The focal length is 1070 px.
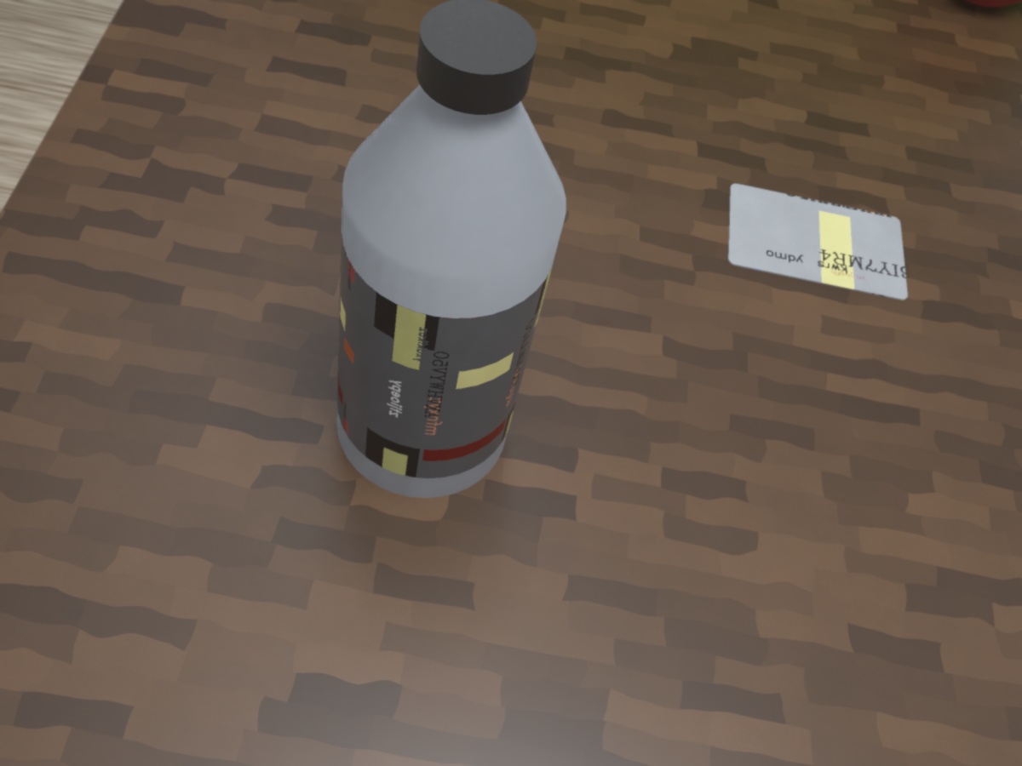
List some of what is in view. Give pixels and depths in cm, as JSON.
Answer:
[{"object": "card", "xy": [816, 242], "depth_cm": 51.3}]

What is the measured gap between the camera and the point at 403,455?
0.38 metres

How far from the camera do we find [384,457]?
38.6cm

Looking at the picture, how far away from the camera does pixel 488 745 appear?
0.36 m

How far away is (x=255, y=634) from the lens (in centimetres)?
36.6

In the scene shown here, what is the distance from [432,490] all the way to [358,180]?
0.14 m

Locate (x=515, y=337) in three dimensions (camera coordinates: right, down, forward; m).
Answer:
(0.001, -0.014, 0.339)

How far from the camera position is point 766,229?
0.51 meters

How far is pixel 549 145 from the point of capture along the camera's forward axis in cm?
52.6

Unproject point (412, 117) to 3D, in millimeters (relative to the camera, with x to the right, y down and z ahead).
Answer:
(-26, -71, 289)

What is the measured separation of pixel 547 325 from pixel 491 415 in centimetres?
9.8

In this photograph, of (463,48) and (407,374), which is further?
(407,374)

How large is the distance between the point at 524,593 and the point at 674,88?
0.991 feet

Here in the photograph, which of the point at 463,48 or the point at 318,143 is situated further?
the point at 318,143

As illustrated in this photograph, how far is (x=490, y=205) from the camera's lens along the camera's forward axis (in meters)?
0.29

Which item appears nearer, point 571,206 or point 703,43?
point 571,206

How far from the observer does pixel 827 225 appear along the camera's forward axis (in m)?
0.52

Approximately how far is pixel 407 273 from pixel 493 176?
0.122ft
